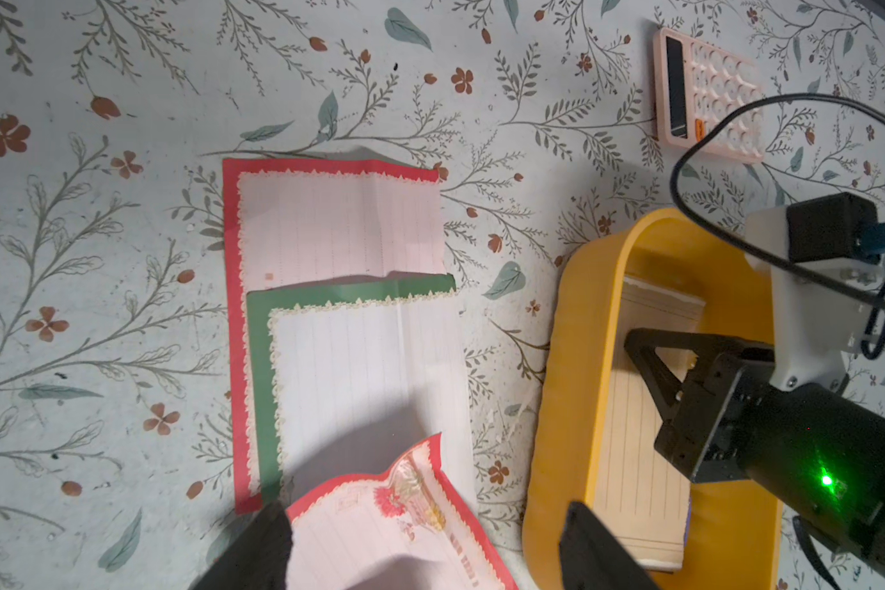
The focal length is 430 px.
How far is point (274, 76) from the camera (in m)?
0.232
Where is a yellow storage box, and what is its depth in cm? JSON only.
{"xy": [669, 254], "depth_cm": 29.5}
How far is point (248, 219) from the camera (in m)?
0.220
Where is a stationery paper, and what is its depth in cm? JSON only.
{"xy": [353, 350], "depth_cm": 23.4}
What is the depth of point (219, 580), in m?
0.071
